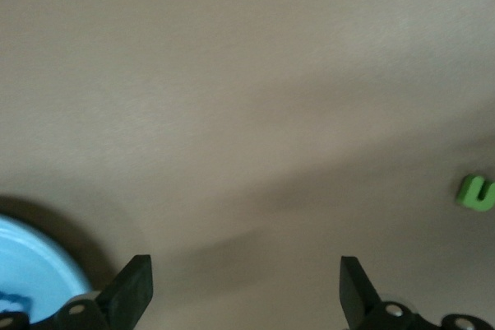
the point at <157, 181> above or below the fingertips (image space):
above
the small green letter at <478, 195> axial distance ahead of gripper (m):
0.080
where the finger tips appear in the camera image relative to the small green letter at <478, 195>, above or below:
below
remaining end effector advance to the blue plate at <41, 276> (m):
0.078
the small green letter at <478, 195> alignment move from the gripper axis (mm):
right 173 and up 23
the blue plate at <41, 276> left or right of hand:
left
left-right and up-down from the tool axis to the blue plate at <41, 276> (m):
left 0.164 and down 0.041
